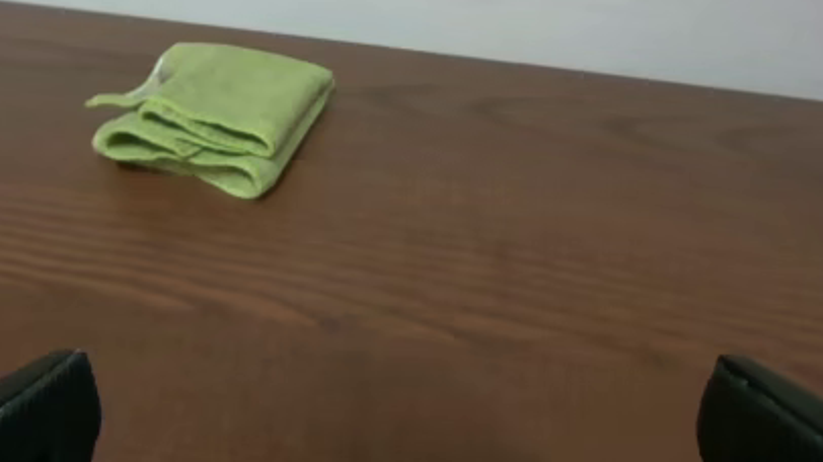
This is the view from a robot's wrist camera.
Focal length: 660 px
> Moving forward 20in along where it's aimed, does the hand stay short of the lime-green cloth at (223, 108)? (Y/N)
N
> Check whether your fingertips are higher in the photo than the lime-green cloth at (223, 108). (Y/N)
N.
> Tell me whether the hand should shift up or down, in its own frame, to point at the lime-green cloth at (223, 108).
You'd move down.
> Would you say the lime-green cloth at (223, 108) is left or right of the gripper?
Should be left.
